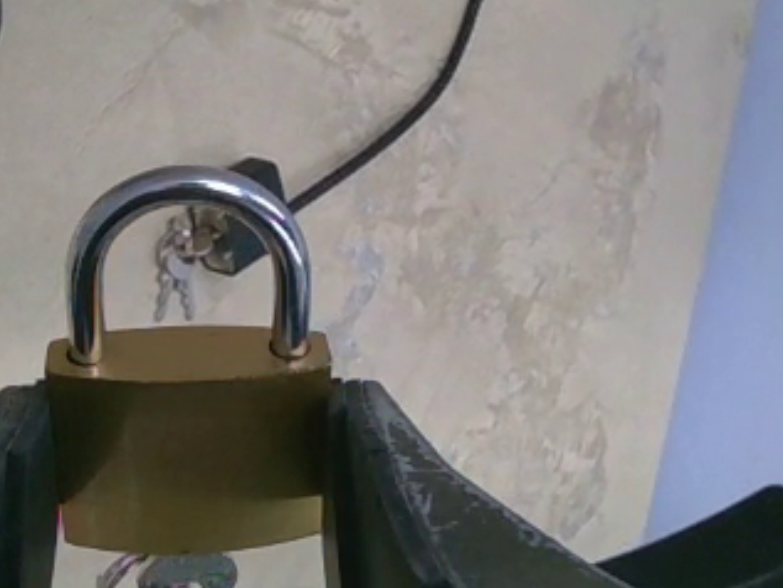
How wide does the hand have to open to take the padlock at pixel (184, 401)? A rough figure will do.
4 centimetres wide.
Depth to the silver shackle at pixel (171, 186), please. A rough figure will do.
Close to 12 centimetres.
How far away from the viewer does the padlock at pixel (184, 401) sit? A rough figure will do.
I'd say 13 centimetres.
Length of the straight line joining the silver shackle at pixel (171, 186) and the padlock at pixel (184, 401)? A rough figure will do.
About 3 centimetres apart.
